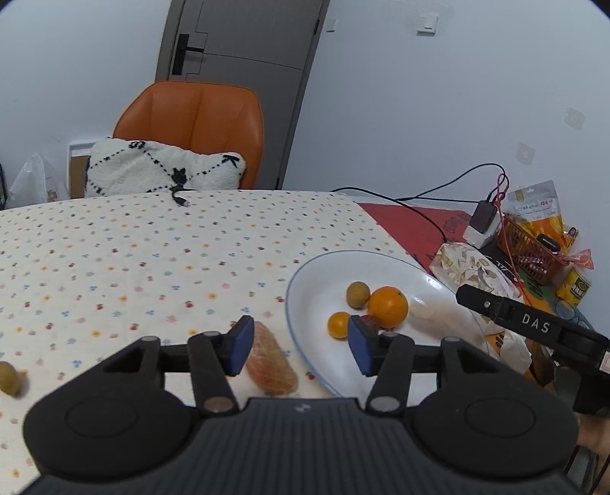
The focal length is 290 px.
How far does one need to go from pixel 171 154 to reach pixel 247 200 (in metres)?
0.397

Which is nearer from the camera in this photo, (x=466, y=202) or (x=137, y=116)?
(x=137, y=116)

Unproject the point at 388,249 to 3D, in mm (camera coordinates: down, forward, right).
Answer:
(-6, 408, 128)

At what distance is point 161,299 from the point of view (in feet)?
0.775

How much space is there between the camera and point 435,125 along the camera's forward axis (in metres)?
0.830

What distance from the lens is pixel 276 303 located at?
27.0 centimetres

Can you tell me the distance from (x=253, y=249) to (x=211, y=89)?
0.686m

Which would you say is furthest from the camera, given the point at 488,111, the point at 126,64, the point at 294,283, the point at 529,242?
the point at 126,64

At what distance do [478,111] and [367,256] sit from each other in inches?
29.41

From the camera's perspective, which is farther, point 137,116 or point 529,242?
point 137,116

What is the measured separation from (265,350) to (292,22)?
67.86 inches

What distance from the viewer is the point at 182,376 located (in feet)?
0.597

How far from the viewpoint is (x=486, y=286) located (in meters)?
0.292

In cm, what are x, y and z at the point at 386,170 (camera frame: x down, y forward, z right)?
(-33.7, 106.8, 33.8)

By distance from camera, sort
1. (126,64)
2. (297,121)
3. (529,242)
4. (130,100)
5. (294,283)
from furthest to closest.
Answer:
(297,121), (130,100), (126,64), (529,242), (294,283)

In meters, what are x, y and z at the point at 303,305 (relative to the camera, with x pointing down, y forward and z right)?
(0.044, 0.243, 0.001)

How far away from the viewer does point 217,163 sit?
69.8cm

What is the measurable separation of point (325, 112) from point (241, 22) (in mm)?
705

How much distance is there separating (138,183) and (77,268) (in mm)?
484

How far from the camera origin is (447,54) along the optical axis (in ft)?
2.321

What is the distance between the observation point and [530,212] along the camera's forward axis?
0.538m

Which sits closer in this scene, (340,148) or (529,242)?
(529,242)

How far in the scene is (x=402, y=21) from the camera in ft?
2.696
